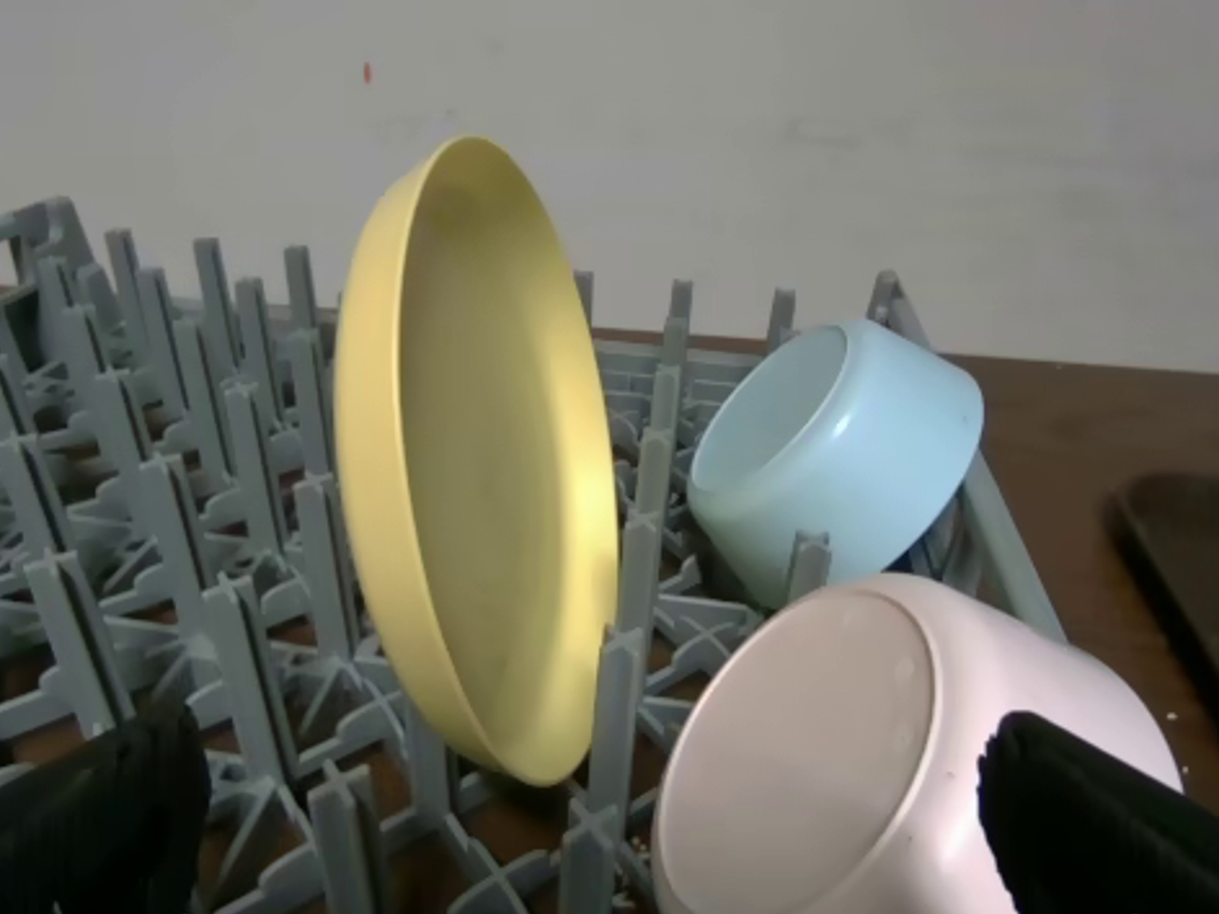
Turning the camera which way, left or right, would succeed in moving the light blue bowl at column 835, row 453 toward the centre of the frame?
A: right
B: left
A

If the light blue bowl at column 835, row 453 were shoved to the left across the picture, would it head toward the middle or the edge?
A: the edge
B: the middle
B

